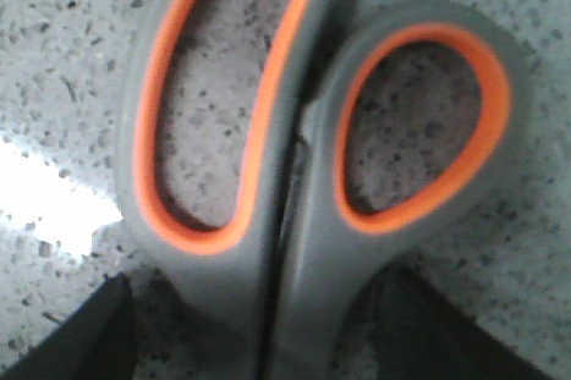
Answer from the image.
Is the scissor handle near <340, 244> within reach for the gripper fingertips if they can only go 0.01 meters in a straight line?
No
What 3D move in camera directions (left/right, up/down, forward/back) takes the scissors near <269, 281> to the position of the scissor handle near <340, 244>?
Right by 0.014 meters; up by 0.008 meters; back by 0.002 meters
